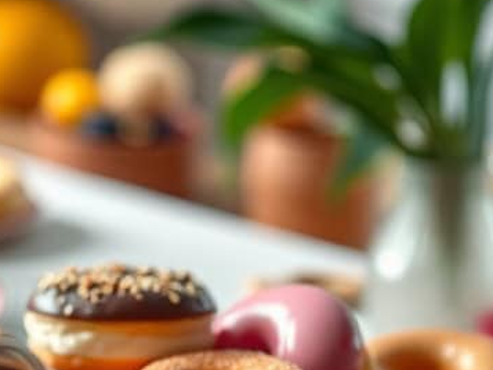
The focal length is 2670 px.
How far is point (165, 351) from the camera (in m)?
1.078
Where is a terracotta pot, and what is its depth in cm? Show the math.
Position in the image: (123, 158)
Edge pixels: (29, 141), (196, 171)
Apparent size = √((196 - 29)² + (171 - 141)²) = 170 px
Physical size ≈ 14.2 cm
Depth = focal length · physical size / apparent size = 2670 · 14.2 / 170 = 223.0 cm
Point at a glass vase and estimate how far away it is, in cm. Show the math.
Position in the image: (441, 250)
Edge pixels: (409, 327), (475, 162)
Apparent size = √((475 - 409)² + (327 - 162)²) = 178 px
Physical size ≈ 8.9 cm
Depth = focal length · physical size / apparent size = 2670 · 8.9 / 178 = 133.5 cm
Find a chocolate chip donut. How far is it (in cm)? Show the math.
Position in the image: (116, 319)
Edge pixels: (25, 327), (214, 311)
Apparent size = √((214 - 25)² + (327 - 311)²) = 190 px
Physical size ≈ 7.7 cm
Depth = focal length · physical size / apparent size = 2670 · 7.7 / 190 = 108.2 cm
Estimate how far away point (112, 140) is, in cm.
222.0
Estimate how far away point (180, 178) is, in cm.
229.5
